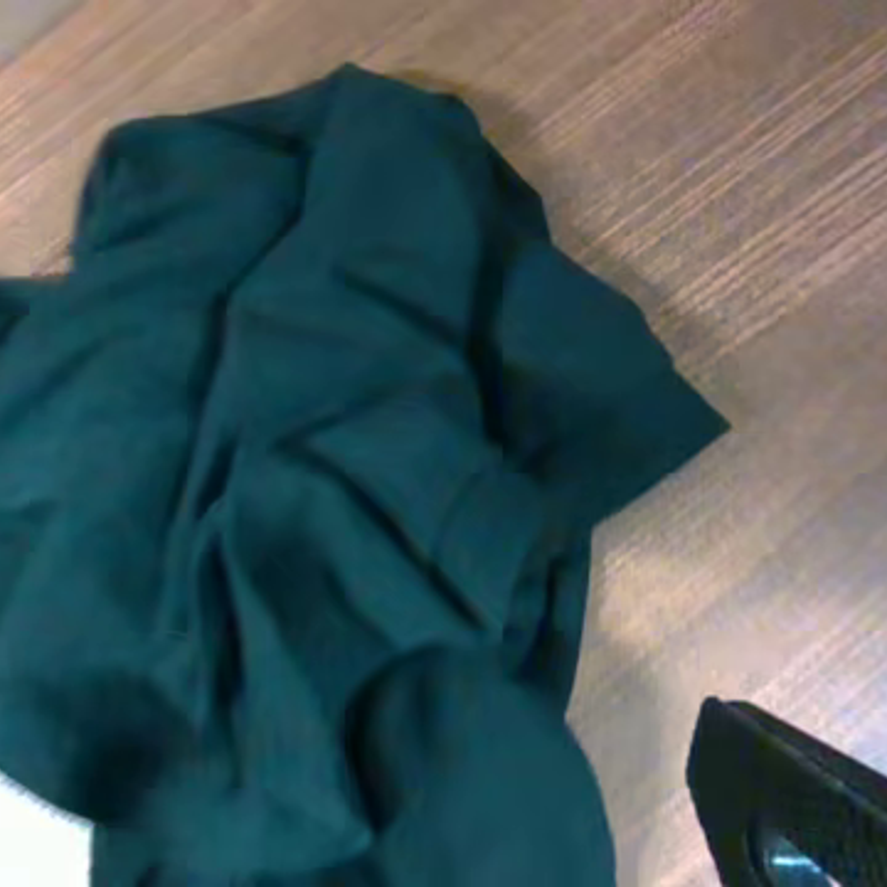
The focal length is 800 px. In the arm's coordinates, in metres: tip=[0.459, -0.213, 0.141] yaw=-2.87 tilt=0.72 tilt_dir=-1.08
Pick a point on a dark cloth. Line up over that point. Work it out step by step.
Dark cloth: at (205, 481)
Going straight down, the gripper lands at: (424, 698)
Gap right in the image ~ -0.051 m
Gap up in the image ~ 0.052 m
Image right, in the arm's axes = (cos(yaw), sin(yaw)) = (cos(-2.87), sin(-2.87)) = (-0.963, -0.268)
Image up, in the arm's axes = (-sin(yaw), cos(yaw)) = (0.268, -0.963)
Move = gap right * image right + gap up * image up = -0.051 * (-0.963, -0.268) + 0.052 * (0.268, -0.963) = (0.063, -0.036) m
Target = tip + move = (0.459, -0.213) + (0.063, -0.036) = (0.522, -0.249) m
Distance to move = sqrt(0.063**2 + (-0.036)**2) = 0.073 m
Lined up already (within 0.02 m)? 0.073 >= 0.02, so no
